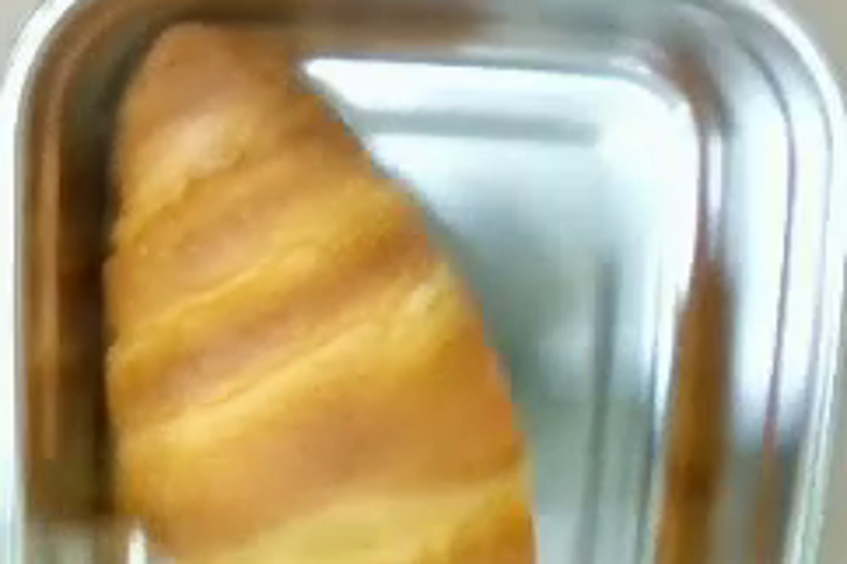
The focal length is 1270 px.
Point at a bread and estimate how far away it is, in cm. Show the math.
Position in the image: (316, 443)
Opposite edges: (113, 430), (506, 386)
Size in the image = sqrt((506 - 113)**2 + (430 - 386)**2) = 395 px
Physical size ~ 6.6 cm
Depth = focal length * physical size / size in the image = 1270 * 6.6 / 395 = 21.2 cm
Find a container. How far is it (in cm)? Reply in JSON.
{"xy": [614, 127], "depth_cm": 22.7}
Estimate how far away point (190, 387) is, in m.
0.201
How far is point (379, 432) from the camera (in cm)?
19.4
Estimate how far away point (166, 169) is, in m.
0.204
